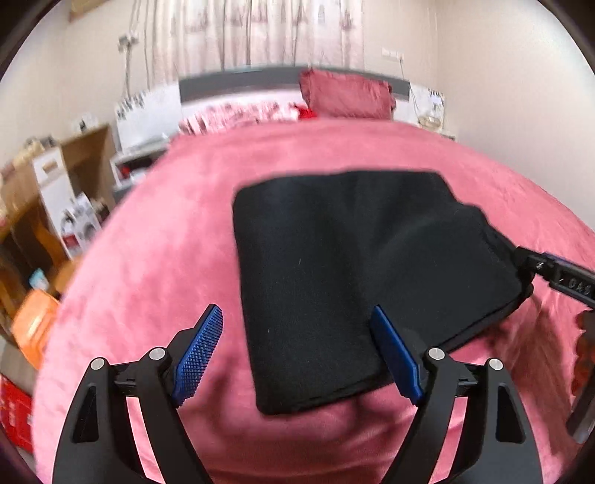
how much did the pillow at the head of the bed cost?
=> i can't tell its price from a photo.
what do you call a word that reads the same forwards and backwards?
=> it's called a palindrome, like "level".
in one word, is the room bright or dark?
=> bright
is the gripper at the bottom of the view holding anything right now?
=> no, its jaws look empty
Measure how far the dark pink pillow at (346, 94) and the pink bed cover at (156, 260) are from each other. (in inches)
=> The vector from the dark pink pillow at (346, 94) to the pink bed cover at (156, 260) has a length of 61.9 in.
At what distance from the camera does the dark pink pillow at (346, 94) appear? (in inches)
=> The estimated depth of the dark pink pillow at (346, 94) from the camera is 50.6 in.
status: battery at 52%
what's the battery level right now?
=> 52%
